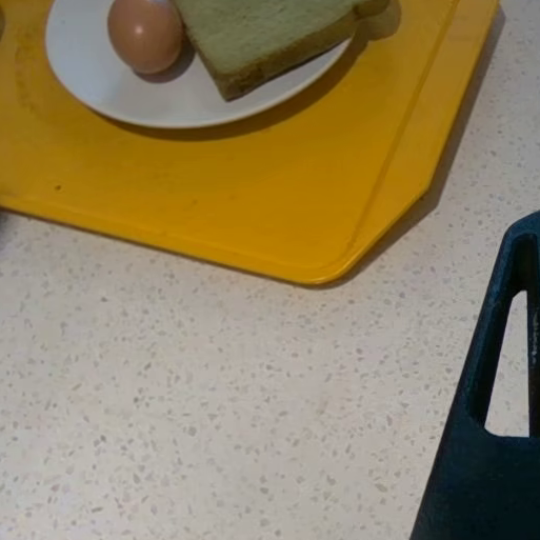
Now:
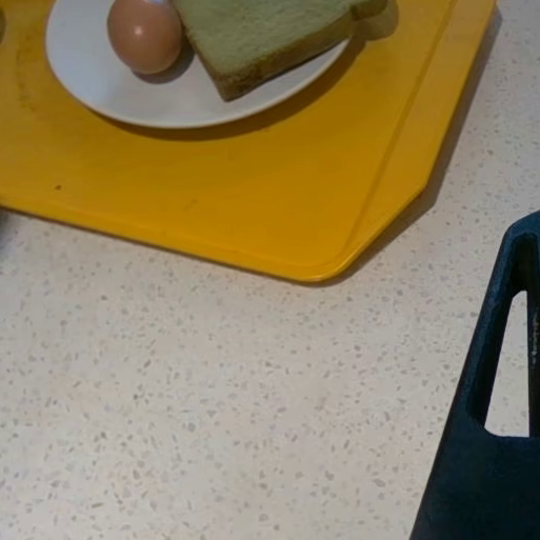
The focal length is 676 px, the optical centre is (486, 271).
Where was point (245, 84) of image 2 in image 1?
[247, 84]
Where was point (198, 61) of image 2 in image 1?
[199, 60]
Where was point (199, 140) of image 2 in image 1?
[200, 140]
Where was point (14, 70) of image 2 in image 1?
[13, 68]
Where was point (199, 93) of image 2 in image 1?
[200, 92]
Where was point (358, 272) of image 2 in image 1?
[360, 274]
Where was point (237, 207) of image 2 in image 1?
[238, 208]
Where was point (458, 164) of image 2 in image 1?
[461, 165]
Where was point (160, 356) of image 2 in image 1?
[160, 359]
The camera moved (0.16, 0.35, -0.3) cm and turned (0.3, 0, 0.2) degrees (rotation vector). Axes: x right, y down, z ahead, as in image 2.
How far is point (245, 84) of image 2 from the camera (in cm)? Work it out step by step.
Same point in image 1: (247, 84)
Lens distortion: small
Corrected for the turn = (247, 84) rotated by (-0.3, 0, -0.2) degrees = (247, 89)
Disparity in y = 89 - 84 = 5 px, too small to triangulate
Depth by eye ≈ 43.4 cm
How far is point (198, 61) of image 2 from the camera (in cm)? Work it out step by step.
Same point in image 1: (199, 60)
Lens distortion: small
Corrected for the turn = (199, 60) rotated by (-0.3, 0, -0.2) degrees = (199, 65)
Disparity in y = 65 - 61 = 4 px, too small to triangulate
Depth by eye ≈ 45.0 cm
